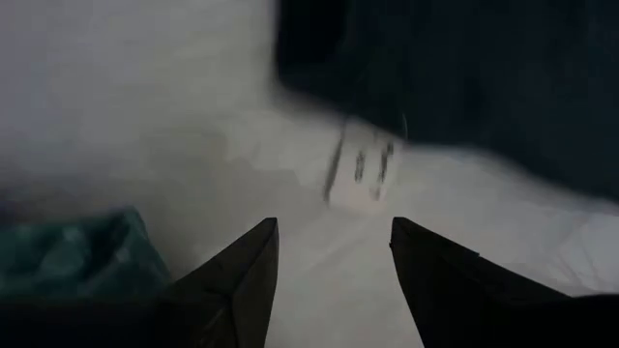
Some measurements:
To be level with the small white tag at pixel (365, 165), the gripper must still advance 3.3 inches.
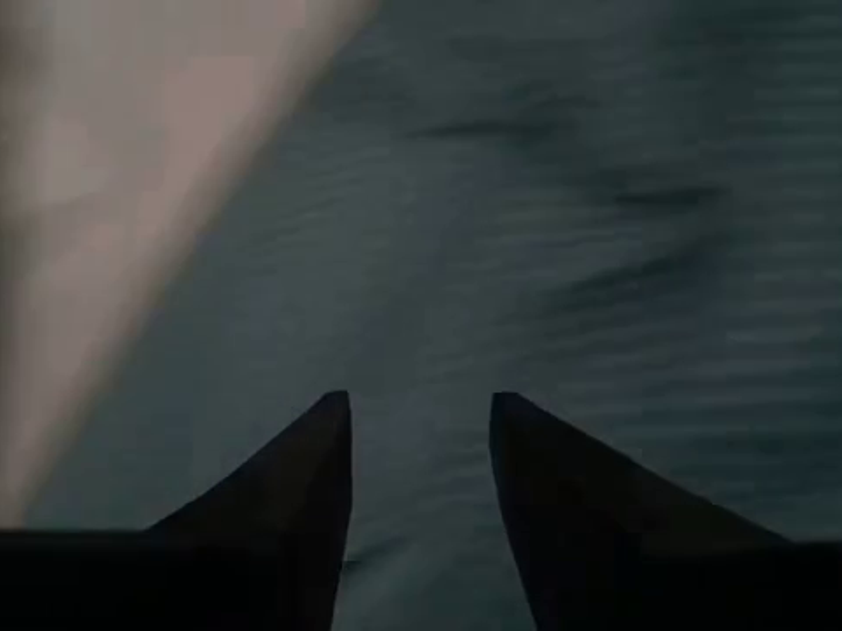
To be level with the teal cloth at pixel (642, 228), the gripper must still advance 2.9 inches.
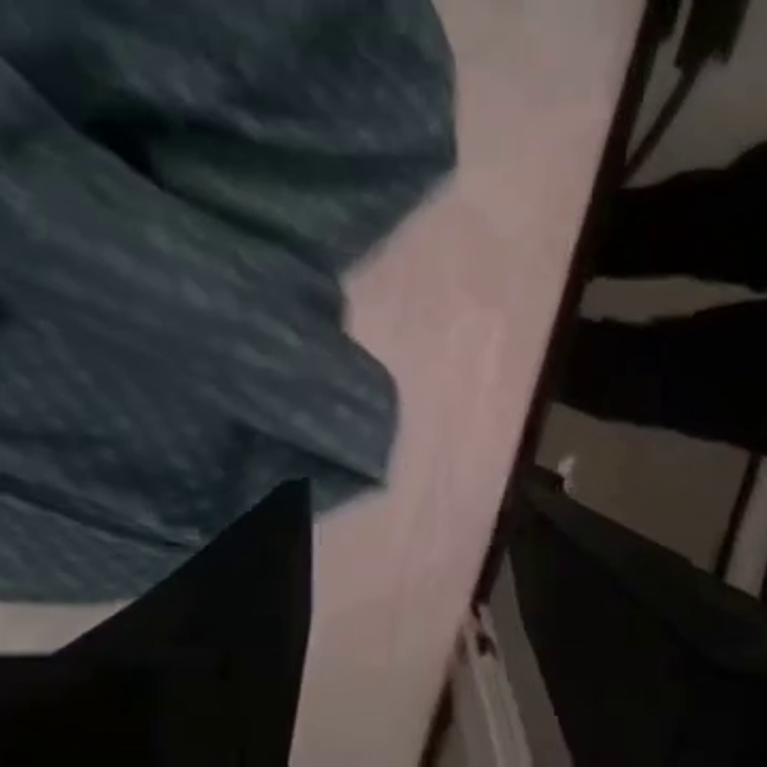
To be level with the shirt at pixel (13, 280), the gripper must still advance 3.3 inches.
